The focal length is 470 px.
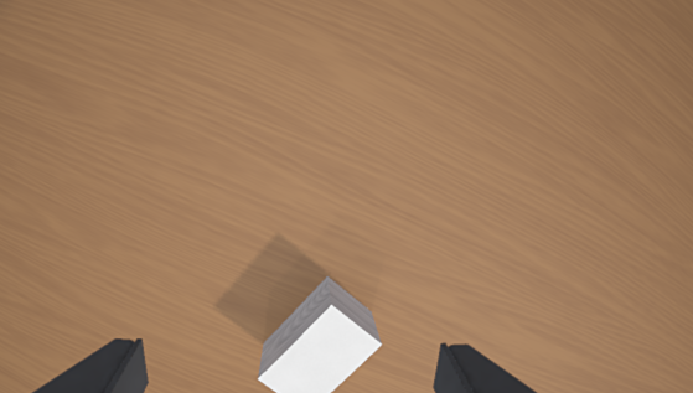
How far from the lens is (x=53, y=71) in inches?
8.06

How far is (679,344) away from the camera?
276 millimetres

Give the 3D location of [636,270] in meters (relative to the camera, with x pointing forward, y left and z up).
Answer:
(0.258, -0.184, -0.043)

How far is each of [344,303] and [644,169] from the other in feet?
0.633

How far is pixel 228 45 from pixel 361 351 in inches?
6.16

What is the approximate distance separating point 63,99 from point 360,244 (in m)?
0.170

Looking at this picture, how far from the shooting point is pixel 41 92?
8.11 inches

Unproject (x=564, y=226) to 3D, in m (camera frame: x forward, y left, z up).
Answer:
(0.247, -0.123, -0.015)

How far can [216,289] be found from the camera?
0.773 ft

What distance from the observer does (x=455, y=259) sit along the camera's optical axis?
0.802 ft

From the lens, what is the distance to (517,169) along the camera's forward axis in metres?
0.238

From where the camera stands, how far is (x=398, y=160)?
0.231 m

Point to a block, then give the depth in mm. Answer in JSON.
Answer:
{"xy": [319, 346], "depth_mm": 209}

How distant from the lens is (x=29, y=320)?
22.9cm
